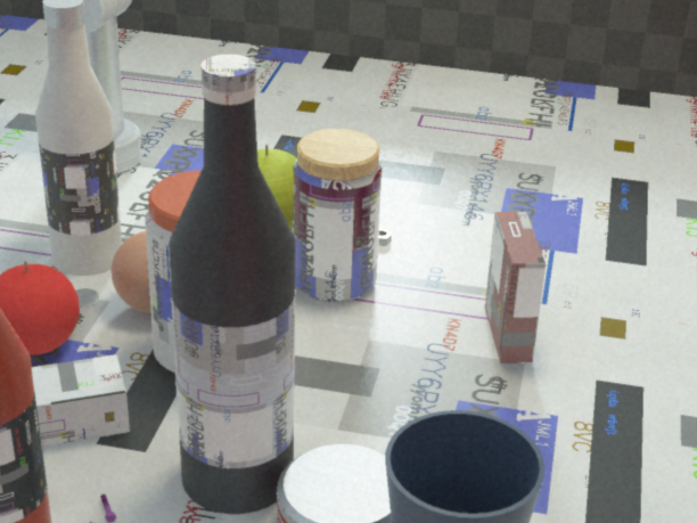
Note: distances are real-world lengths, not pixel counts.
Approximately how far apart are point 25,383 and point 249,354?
131 mm

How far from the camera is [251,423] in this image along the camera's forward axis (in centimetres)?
77.9

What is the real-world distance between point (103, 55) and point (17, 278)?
0.30 metres

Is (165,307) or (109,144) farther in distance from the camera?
(109,144)

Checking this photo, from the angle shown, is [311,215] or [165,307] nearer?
[165,307]

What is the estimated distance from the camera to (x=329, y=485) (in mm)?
792

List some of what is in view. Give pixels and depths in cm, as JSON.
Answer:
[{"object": "bottle", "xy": [232, 309], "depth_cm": 73.1}, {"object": "can", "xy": [335, 492], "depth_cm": 78.6}, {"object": "coin", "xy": [87, 296], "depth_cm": 102.3}]

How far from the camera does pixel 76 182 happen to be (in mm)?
1006

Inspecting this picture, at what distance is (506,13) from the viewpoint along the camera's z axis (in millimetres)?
1403

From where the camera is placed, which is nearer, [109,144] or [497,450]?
[497,450]

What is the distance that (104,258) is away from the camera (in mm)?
1052

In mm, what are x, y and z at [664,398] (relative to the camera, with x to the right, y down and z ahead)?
(240, 104, 934)

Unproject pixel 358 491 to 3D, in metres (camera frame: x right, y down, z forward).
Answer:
(0.006, 0.146, 0.788)

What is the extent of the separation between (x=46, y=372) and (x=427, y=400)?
277mm

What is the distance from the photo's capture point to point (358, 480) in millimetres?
797

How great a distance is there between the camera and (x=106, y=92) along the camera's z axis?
3.838ft

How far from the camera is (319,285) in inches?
40.07

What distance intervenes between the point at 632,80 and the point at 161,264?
727 mm
